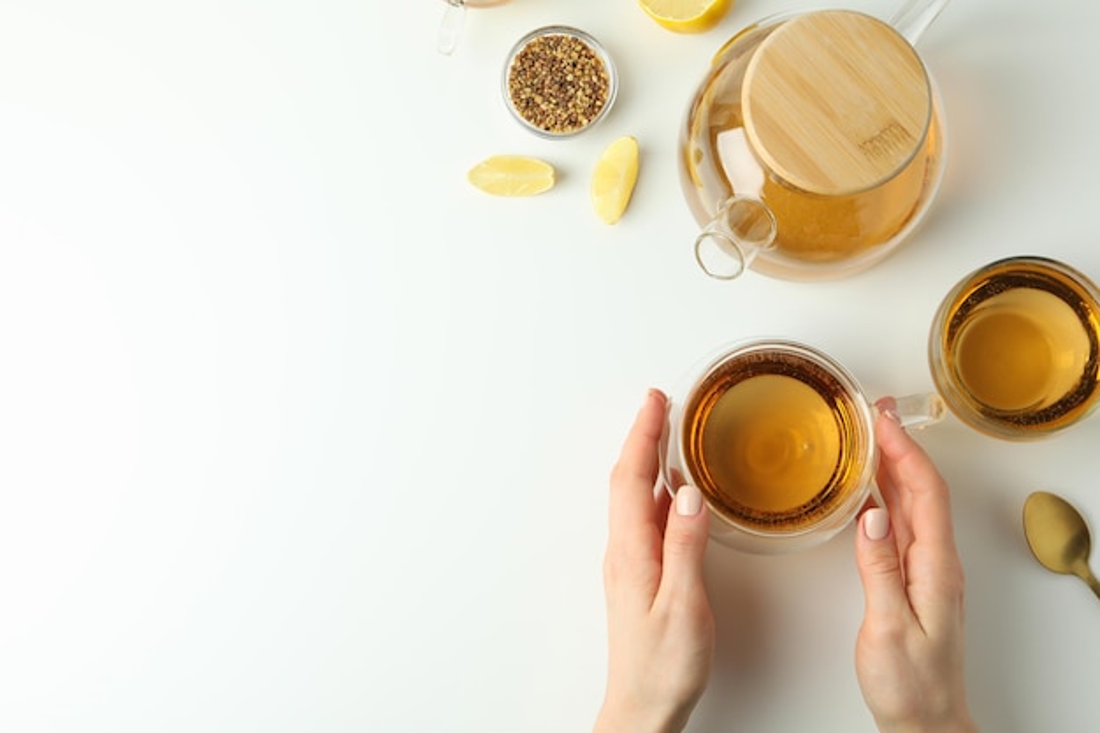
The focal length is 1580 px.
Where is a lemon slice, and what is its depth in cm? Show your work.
Pixel: (512, 176)
Edge pixels: (466, 174), (552, 176)
Apparent size = √((552 - 466)² + (176 - 174)²) = 86 px
Real size ≈ 4.4 cm
Depth = focal length · real size / apparent size = 1580 · 4.4 / 86 = 80.8 cm
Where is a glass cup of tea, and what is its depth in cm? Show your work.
Pixel: (777, 442)
Edge pixels: (661, 445), (942, 413)
Apparent size = √((942 - 661)² + (445 - 413)²) = 283 px
Real size ≈ 13.6 cm
Depth = focal length · real size / apparent size = 1580 · 13.6 / 283 = 75.9 cm
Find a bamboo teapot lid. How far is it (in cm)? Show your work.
Pixel: (835, 102)
Edge pixels: (742, 97), (930, 108)
Apparent size = √((930 - 742)² + (108 - 97)²) = 188 px
Real size ≈ 8.5 cm
Depth = focal length · real size / apparent size = 1580 · 8.5 / 188 = 71.4 cm
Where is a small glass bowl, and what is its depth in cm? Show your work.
Pixel: (557, 83)
Edge pixels: (501, 81), (617, 81)
Apparent size = 617 - 501 = 116 px
Real size ≈ 5.9 cm
Depth = focal length · real size / apparent size = 1580 · 5.9 / 116 = 80.4 cm
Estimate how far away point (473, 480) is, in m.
0.813
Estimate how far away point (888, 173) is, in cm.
70.9
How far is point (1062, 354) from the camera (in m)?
0.769
